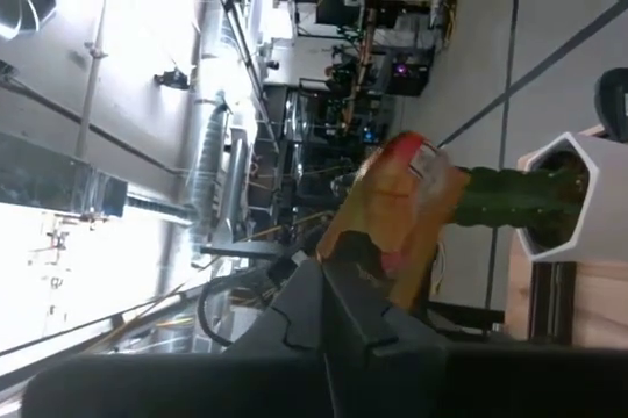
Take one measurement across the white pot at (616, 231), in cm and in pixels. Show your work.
True span ≈ 12.4 cm
Edges: (587, 260), (592, 137)
Span in pixels = √((592 − 587)² + (260 − 137)²) = 123 px
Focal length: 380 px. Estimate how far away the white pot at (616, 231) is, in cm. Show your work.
Distance = focal length × true span / span in pixels = 380 × 12.4 / 123 = 38.3 cm
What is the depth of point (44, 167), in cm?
215.8
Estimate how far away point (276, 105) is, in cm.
584.0
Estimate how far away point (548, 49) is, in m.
2.172
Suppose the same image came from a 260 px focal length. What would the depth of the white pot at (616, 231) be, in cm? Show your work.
Distance = focal length × true span / span in pixels = 260 × 12.4 / 123 = 26.2 cm
